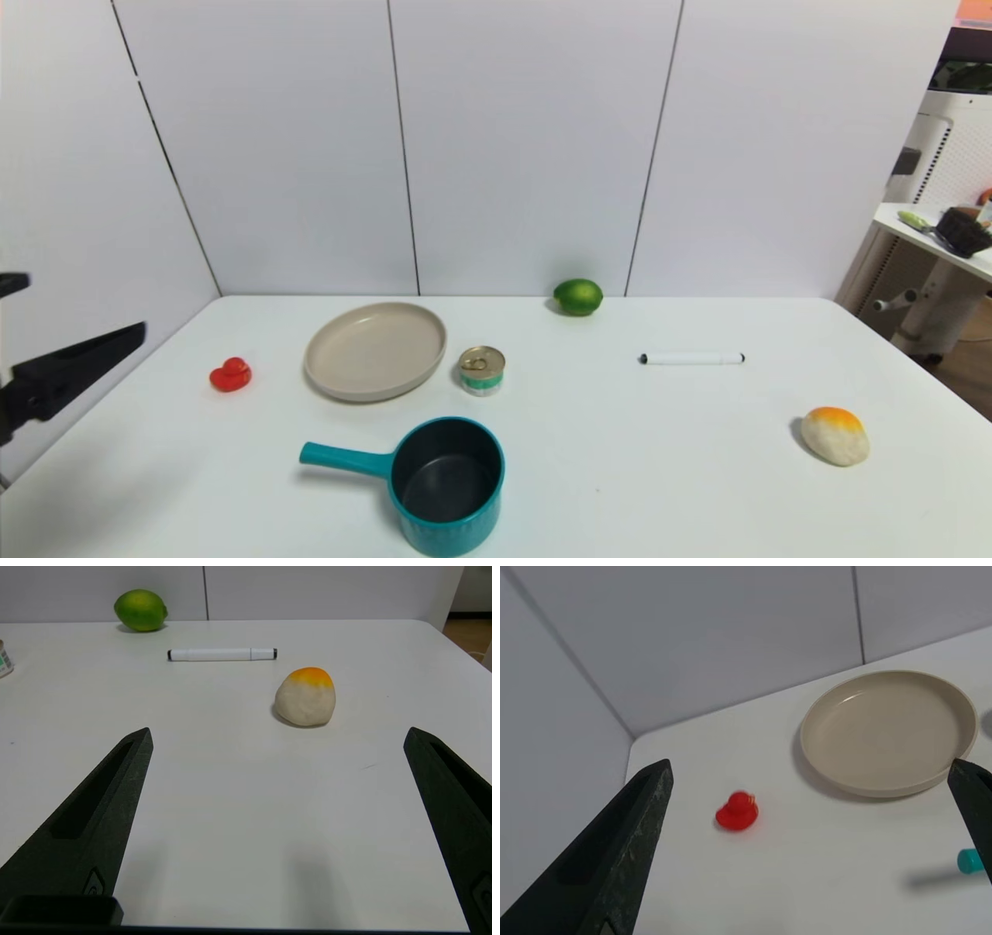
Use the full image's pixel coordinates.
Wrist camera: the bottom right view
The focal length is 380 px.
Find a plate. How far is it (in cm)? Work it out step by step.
Location: (888, 730)
Opposite edges: (800, 734), (976, 734)
Size in pixels = 976 - 800 = 176 px
Physical size ~ 20.6 cm
Distance = focal length * physical size / size in pixels = 380 * 20.6 / 176 = 44.5 cm
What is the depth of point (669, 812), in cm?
50.2
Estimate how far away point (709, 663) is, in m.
0.568
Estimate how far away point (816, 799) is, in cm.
45.2
